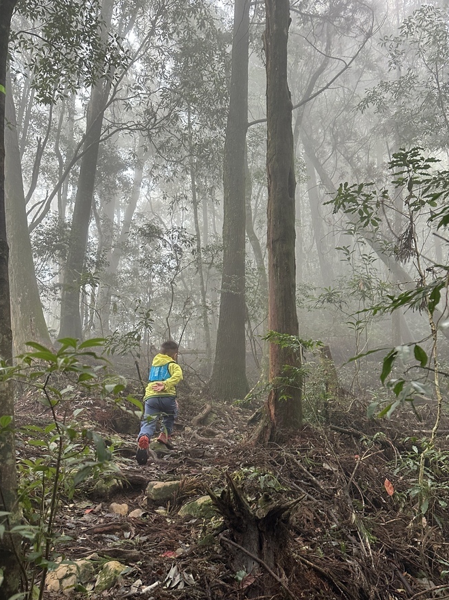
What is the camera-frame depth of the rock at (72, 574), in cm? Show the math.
Opposite edges: (45, 581), (94, 572)
Actual size across the line of sight ≈ 31.4 cm
Apparent size = √((94 - 45)² + (581 - 572)²) = 50 px
Focal length ≈ 420 px
Distance from the camera = focal length · actual size / apparent size = 420 · 31.4 / 50 = 263.8 cm
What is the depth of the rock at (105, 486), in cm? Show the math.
Opposite edges: (92, 489), (122, 488)
Actual size across the line of sight ≈ 29.5 cm
Apparent size = √((122 - 92)² + (489 - 488)²) = 30 px
Distance from the camera = focal length · actual size / apparent size = 420 · 29.5 / 30 = 413.0 cm
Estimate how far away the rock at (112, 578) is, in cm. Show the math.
Opposite edges: (118, 561), (97, 592)
Actual size across the line of sight ≈ 23.6 cm
Apparent size = √((118 - 97)² + (592 - 561)²) = 37 px
Distance from the camera = focal length · actual size / apparent size = 420 · 23.6 / 37 = 267.9 cm
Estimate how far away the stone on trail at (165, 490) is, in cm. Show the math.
Opposite edges: (145, 491), (180, 490)
Actual size across the line of sight ≈ 33.1 cm
Apparent size = √((180 - 145)² + (491 - 490)²) = 35 px
Distance from the camera = focal length · actual size / apparent size = 420 · 33.1 / 35 = 397.2 cm
